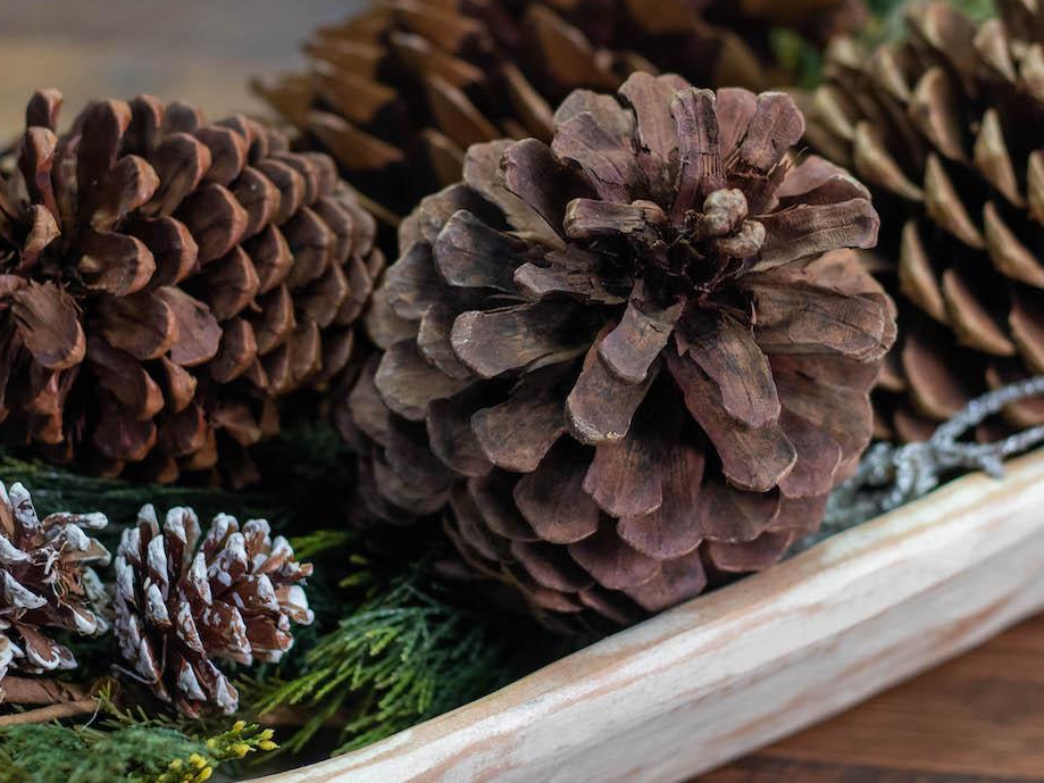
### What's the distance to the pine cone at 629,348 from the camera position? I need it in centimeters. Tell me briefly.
Around 31.8 centimeters.

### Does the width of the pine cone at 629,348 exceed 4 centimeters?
yes

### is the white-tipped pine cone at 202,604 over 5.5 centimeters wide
no

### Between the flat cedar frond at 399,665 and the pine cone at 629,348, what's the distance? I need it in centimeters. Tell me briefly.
Roughly 8.4 centimeters in a straight line.

